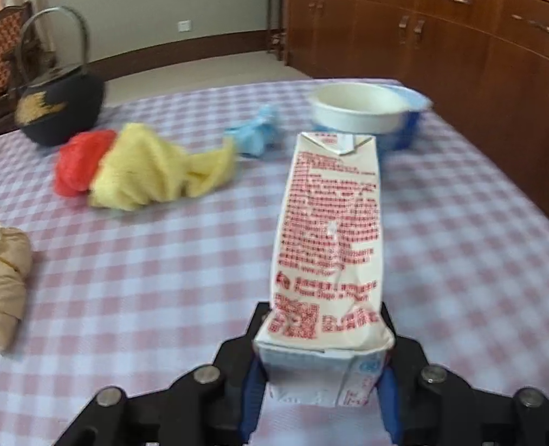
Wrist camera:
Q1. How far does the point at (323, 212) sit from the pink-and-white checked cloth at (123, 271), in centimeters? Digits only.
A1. 17.3

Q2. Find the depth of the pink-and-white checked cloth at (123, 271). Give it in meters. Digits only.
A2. 0.222

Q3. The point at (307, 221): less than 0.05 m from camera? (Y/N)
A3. N

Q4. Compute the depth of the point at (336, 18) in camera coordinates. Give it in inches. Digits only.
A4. 58.3

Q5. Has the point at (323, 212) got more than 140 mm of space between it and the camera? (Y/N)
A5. N

